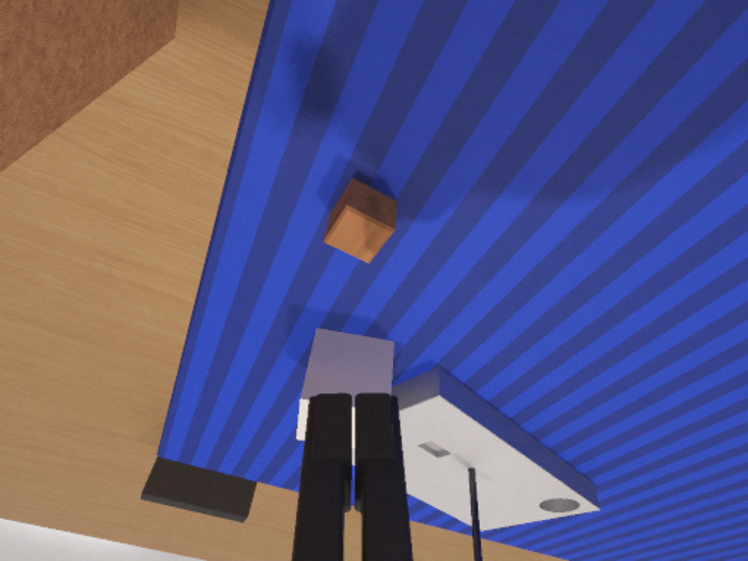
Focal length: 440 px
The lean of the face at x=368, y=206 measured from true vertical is 0°.
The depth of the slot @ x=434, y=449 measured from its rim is 4 mm.
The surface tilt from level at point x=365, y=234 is 0°.
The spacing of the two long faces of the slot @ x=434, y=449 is 12 mm.
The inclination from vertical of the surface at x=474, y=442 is 90°.
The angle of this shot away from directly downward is 45°.
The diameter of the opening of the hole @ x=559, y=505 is 30 mm.
